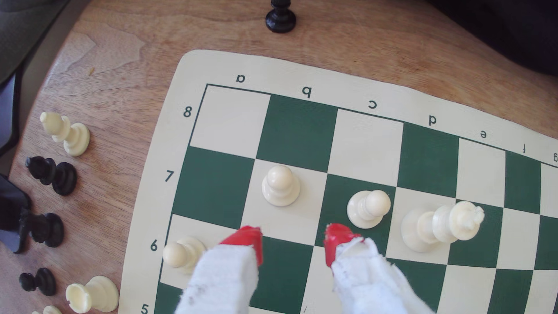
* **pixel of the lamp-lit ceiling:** Not in frame
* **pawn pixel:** (280, 185)
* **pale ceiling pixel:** Pale ceiling not found
